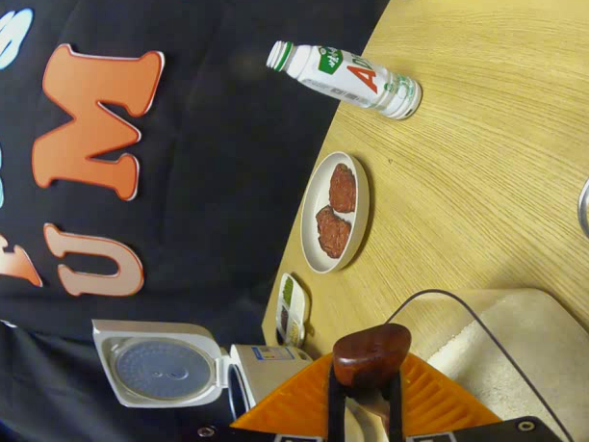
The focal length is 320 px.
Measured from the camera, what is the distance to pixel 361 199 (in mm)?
400

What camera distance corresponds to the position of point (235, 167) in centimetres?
68.3

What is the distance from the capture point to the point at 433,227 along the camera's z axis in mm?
295

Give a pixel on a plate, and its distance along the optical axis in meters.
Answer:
(320, 192), 0.558 meters

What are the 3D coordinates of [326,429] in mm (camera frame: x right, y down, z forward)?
(5, 74, 76)

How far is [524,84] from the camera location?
18.9 centimetres

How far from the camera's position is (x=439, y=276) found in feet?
0.910

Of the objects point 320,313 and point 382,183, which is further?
point 320,313

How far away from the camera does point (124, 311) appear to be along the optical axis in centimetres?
85.7

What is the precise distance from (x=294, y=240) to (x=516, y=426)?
2.238 feet

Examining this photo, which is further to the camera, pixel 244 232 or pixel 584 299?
pixel 244 232

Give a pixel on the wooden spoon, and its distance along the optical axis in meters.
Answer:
(371, 353), 0.102 meters

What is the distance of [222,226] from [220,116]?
0.313 m

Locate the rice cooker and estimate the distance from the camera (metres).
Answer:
[263, 365], 0.401 metres

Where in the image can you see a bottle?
[345, 79]

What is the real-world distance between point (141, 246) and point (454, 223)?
0.742 meters

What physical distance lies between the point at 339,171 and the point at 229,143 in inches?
11.20

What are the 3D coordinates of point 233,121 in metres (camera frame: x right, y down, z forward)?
(-0.138, -0.234, 0.616)

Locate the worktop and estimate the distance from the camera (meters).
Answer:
(513, 143), 0.205 meters

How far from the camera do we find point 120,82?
0.499m

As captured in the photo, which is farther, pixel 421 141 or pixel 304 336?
pixel 304 336

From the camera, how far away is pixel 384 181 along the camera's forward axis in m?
0.392

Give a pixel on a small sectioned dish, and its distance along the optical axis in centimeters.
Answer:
[291,310], 63.1 centimeters
